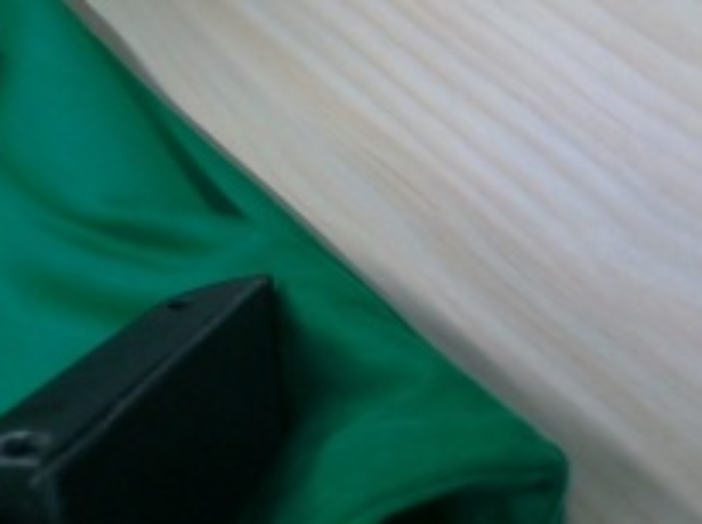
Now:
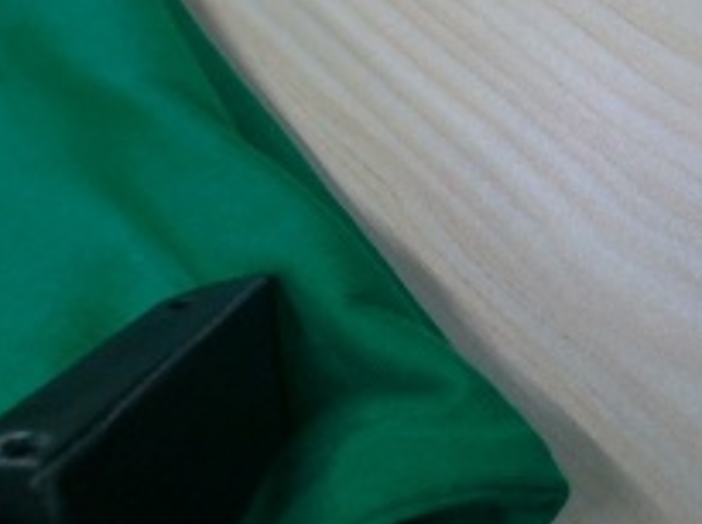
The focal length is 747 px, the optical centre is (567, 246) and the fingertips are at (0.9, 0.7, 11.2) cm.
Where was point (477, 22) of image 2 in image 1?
[494, 34]
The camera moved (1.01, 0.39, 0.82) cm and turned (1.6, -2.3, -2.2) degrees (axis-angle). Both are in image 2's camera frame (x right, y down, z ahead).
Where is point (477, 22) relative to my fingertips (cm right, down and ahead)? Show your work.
In image 1: (494, 34)
Lens distortion: small
With the camera's turn undone = (494, 34) rotated by (-1.6, 2.3, 2.2) degrees = (532, 55)
Disparity in x = 532 - 477 = 55 px
Pixels from centre = 532 - 567 = -35 px
Depth = (focal length * move right - pixels from centre * move ahead) / disparity = (747 * 1.01 - (-35) * 0.82) / 55 = (754.47 - (-28.7)) / 55 = 783.17 / 55 = 14.2 cm
Right of the camera = (x - centre x) * depth / focal length = (477 - 567) * 14.2 / 747 = -1.7 cm
Down from the camera = (y - centre y) * depth / focal length = (22 - 246) * 14.2 / 747 = -4.3 cm
From the fingertips = (right, down, depth) - fingertips = (-1.7, -4.3, 14.2) - (0.9, 0.7, 11.2) = (-2.6, -5.0, 3.0) cm
Would the fingertips close on that exact spot? no
